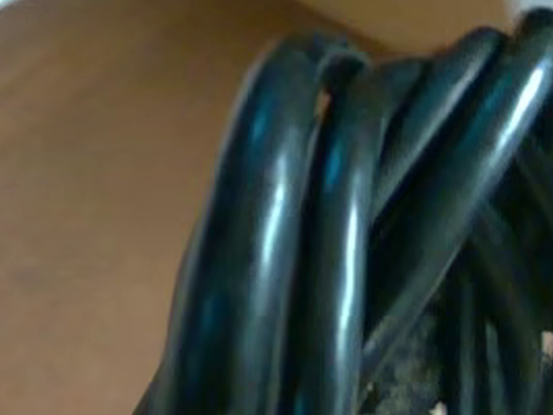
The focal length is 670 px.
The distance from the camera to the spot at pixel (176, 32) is 78.2cm.
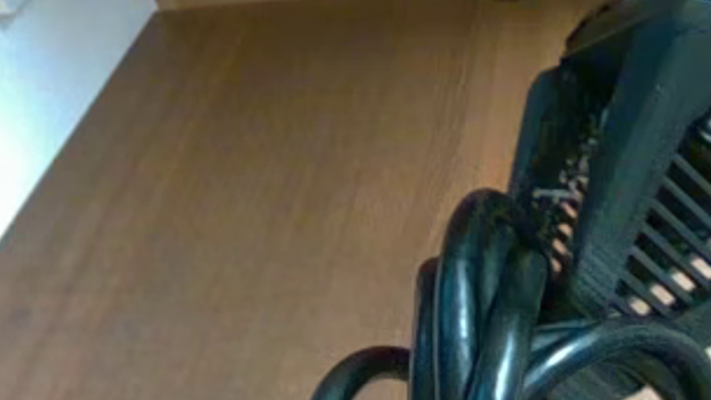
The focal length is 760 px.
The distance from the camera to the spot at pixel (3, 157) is 75.7cm.
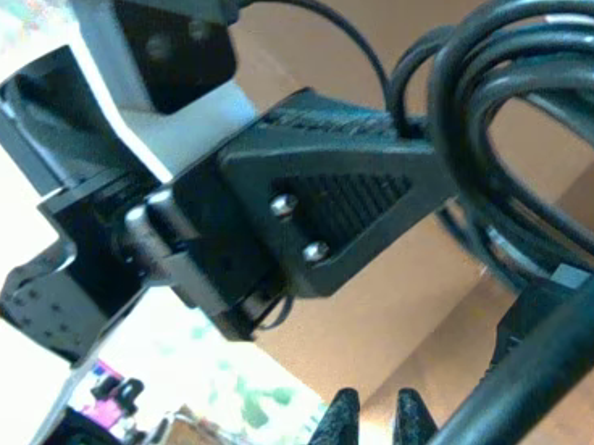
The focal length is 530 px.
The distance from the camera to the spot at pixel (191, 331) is 284.0cm.
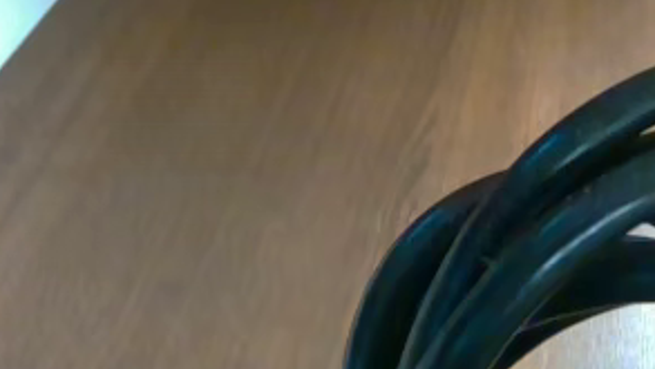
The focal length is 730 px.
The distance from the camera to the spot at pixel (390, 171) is 57.1cm.
